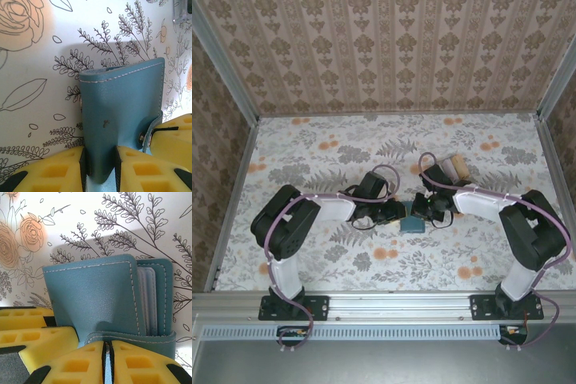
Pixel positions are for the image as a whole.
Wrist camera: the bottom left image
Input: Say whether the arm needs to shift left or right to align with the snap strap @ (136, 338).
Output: right
